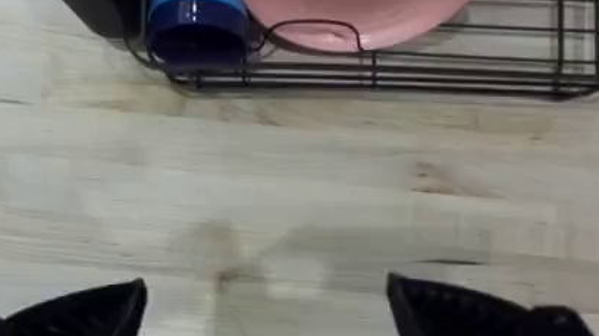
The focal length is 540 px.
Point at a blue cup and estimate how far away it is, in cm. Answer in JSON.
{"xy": [198, 21], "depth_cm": 36.9}
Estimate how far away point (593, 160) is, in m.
0.454
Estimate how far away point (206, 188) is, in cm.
45.7
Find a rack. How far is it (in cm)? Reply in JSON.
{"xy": [541, 56], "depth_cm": 45.9}
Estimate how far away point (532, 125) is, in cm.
45.6
